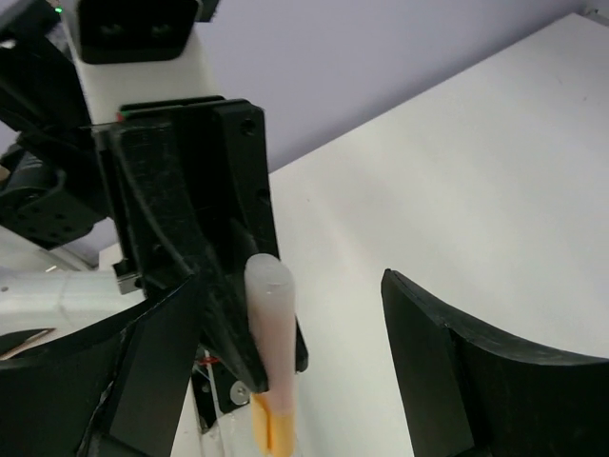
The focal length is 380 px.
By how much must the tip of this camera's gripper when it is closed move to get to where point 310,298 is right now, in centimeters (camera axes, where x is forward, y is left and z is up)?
(35.7, -1.1, -7.1)

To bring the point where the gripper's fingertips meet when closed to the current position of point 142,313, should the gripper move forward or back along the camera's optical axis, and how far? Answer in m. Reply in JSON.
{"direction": "back", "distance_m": 0.050}

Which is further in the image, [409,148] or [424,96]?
[424,96]

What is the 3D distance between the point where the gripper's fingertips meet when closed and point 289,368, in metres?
0.039

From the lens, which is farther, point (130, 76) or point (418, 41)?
point (418, 41)

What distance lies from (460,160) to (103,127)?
50.8cm

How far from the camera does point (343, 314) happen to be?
479 millimetres

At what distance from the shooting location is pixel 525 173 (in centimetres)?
50.2

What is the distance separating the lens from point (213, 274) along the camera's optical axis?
151 mm

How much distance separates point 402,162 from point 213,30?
32.6 centimetres

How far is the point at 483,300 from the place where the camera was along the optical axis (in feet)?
1.413

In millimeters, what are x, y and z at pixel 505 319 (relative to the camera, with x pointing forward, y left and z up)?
(412, -220, -97)

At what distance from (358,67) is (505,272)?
0.373 metres

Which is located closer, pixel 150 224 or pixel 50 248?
pixel 150 224

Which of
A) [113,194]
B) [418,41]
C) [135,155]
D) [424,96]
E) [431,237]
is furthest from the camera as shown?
[424,96]

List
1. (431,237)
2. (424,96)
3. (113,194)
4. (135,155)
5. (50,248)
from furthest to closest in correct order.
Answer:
(424,96) → (431,237) → (50,248) → (113,194) → (135,155)

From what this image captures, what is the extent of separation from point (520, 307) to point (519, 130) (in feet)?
0.906

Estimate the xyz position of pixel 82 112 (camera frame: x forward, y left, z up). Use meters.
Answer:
(0.210, 0.127, 0.067)

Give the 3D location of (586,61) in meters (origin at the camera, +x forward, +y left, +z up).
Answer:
(0.577, -0.435, 0.263)

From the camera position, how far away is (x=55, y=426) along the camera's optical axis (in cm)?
6.1

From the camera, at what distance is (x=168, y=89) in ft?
0.524

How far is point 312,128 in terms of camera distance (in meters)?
0.644

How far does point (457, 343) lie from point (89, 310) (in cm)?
39.7

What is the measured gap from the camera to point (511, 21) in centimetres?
60.6

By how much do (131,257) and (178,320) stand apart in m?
0.073

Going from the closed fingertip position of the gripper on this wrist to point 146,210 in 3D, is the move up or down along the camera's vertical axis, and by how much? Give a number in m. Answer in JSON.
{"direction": "up", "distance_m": 0.027}

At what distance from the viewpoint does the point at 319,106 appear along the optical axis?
61.7 cm
